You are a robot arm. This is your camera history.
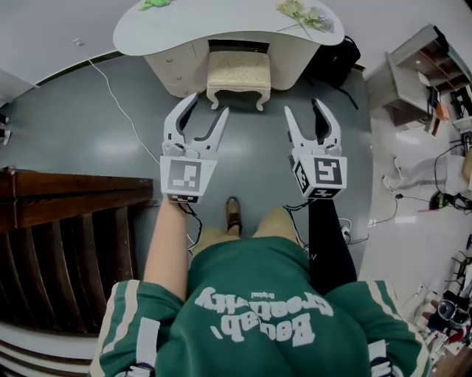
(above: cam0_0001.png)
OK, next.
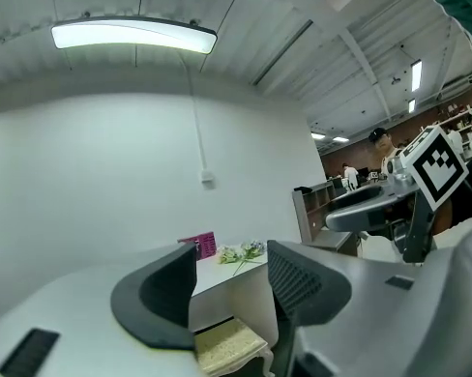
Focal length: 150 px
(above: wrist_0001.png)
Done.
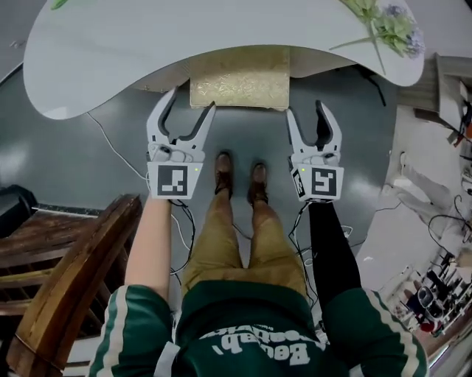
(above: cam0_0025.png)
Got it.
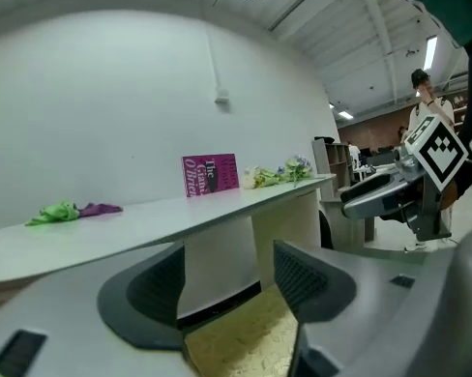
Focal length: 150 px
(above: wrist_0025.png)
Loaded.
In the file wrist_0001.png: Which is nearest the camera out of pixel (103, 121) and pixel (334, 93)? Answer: pixel (103, 121)
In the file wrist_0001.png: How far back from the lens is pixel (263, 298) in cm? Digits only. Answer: 74.2
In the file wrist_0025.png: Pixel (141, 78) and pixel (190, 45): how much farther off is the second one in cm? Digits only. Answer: 15.0
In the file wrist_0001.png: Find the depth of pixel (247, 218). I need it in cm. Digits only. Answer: 127.7
